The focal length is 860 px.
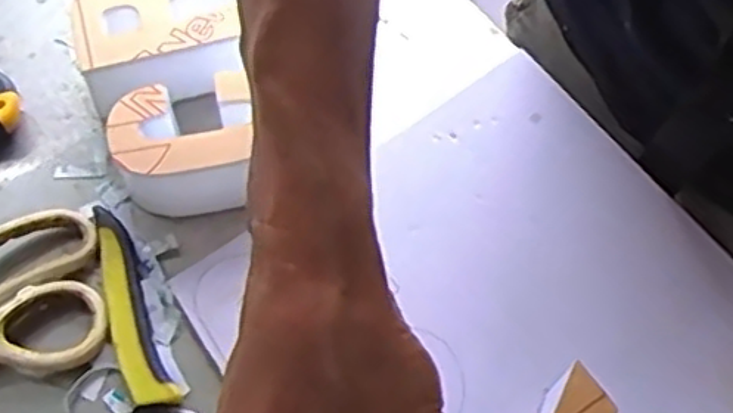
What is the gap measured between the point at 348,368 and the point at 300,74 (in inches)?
3.53

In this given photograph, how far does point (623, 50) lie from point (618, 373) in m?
0.14

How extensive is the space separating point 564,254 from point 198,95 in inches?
7.92

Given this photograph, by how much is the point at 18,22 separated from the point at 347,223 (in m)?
0.30

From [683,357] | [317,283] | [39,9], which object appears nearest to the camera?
[317,283]

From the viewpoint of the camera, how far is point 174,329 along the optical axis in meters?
0.38

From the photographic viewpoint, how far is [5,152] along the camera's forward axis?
42.9cm

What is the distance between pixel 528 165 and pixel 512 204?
0.02 metres

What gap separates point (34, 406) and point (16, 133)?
145 millimetres

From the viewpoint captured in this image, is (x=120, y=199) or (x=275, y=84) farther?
(x=120, y=199)

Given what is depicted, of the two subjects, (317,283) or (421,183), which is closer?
(317,283)

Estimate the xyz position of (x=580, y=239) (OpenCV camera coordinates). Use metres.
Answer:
(0.098, 0.015, 0.409)

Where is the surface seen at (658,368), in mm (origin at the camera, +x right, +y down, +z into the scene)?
(124, 68, 382)

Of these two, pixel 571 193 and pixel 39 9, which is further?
pixel 39 9

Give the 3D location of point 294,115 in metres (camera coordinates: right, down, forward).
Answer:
(-0.022, -0.028, 0.259)

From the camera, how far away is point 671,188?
0.43 m

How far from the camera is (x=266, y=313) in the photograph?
265mm

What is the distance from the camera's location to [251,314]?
275 millimetres

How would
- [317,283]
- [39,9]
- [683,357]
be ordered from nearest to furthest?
1. [317,283]
2. [683,357]
3. [39,9]

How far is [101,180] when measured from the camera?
16.48 inches

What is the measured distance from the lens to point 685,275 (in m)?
0.40

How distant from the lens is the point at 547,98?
1.442 ft

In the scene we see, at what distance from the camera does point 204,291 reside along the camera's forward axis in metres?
0.39
